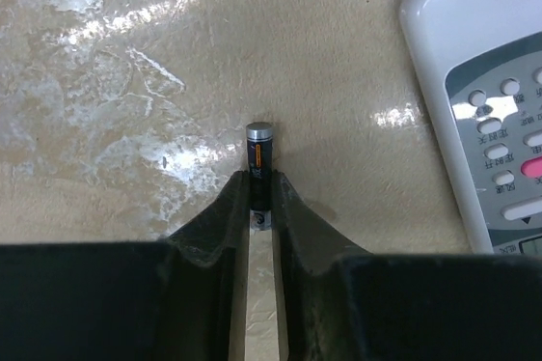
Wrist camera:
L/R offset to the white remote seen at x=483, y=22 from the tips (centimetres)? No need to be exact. Right 7 centimetres.
